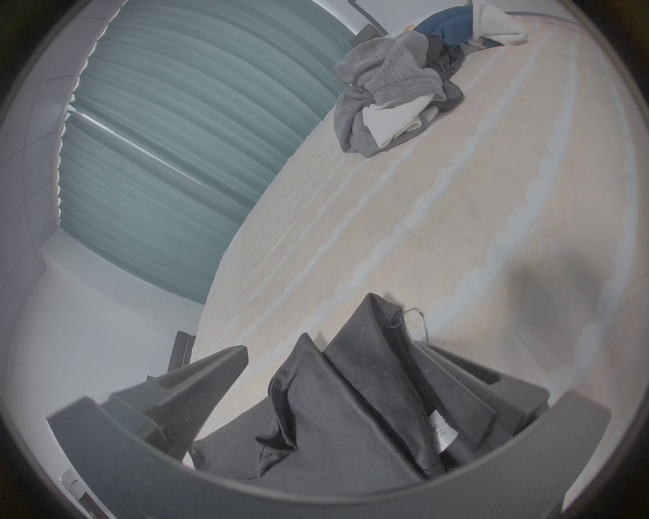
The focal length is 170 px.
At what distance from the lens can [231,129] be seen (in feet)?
3.411

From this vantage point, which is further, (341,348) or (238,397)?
(238,397)

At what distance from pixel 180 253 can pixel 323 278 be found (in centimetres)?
211.4

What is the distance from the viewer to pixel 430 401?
6.9cm

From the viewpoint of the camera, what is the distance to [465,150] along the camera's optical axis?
0.401 ft

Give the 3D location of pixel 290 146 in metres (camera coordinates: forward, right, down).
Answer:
(1.212, -0.260, -0.885)

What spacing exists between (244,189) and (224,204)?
23.5cm

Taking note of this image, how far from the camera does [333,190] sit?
291 millimetres

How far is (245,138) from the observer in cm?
110.7

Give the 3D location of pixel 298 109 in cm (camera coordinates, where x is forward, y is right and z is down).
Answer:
(104.7, -19.2, -111.3)

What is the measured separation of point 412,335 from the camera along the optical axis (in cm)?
10.4

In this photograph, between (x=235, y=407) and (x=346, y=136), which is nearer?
(x=235, y=407)

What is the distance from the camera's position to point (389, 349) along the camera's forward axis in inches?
4.01

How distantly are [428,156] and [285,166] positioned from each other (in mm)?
921

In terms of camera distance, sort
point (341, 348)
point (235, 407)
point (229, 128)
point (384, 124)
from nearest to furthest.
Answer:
point (341, 348) < point (384, 124) < point (235, 407) < point (229, 128)

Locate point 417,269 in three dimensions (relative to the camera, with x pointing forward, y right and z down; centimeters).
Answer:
(12.2, 7.0, 0.7)

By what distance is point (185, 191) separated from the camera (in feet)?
4.045

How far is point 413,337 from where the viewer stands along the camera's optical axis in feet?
0.336

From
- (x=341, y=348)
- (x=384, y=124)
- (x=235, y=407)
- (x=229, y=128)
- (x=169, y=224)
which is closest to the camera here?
(x=341, y=348)

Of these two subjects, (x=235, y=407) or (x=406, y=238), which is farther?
(x=235, y=407)

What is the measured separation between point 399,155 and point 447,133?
6.6 centimetres

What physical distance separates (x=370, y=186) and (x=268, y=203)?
0.600m

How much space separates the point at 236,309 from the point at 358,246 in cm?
38.9
